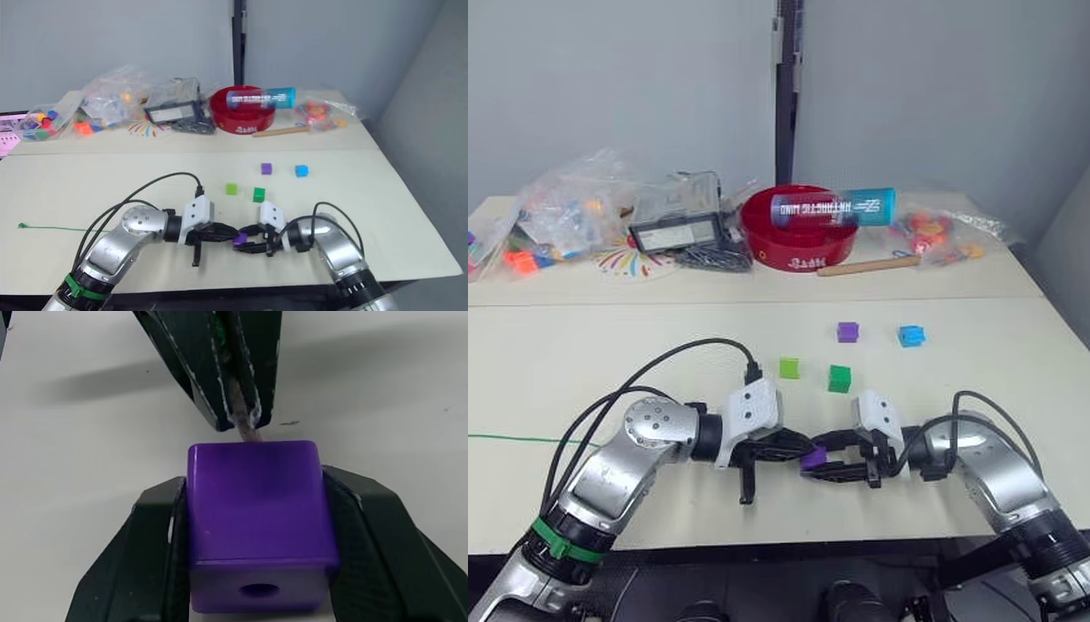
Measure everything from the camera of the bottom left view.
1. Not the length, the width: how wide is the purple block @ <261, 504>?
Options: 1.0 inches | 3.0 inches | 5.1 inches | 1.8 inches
1.0 inches
